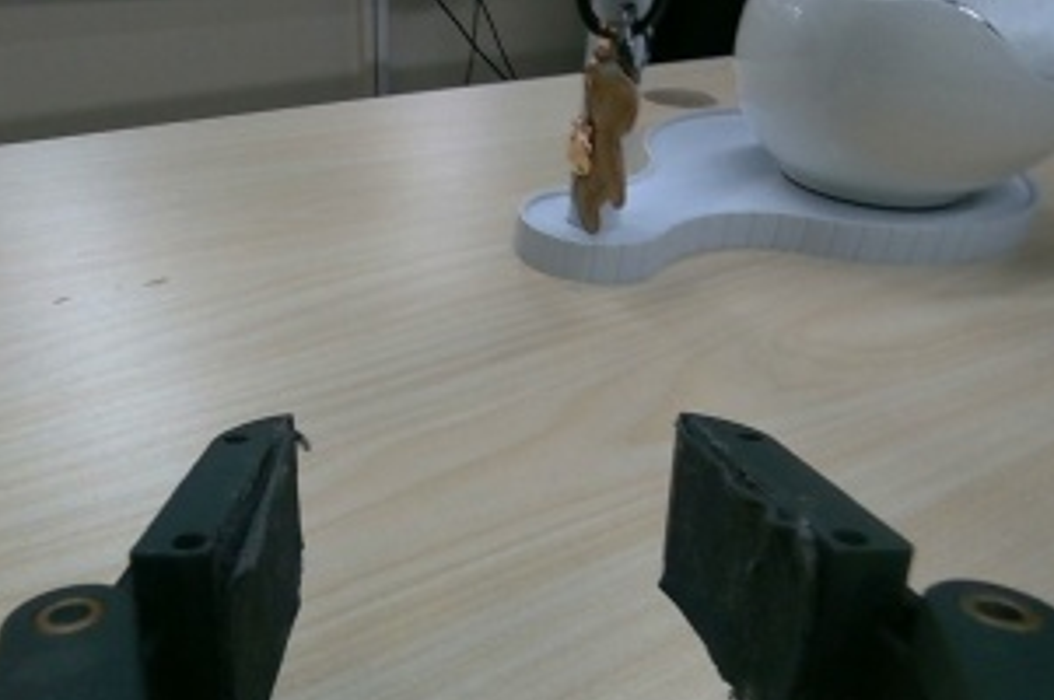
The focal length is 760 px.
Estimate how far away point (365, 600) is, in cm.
15.6
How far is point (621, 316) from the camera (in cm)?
25.4
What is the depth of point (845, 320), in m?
0.257
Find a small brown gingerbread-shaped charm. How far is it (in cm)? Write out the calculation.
Position in the image: (611, 92)
Edge pixels: (588, 232), (612, 52)
Size in pixels = √((612 − 588)² + (232 − 52)²) = 182 px
Real size ≈ 6.0 cm
Distance = focal length × real size ÷ size in pixels = 760 × 6.0 ÷ 182 = 25.1 cm
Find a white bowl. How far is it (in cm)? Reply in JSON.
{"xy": [905, 113], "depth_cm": 26.1}
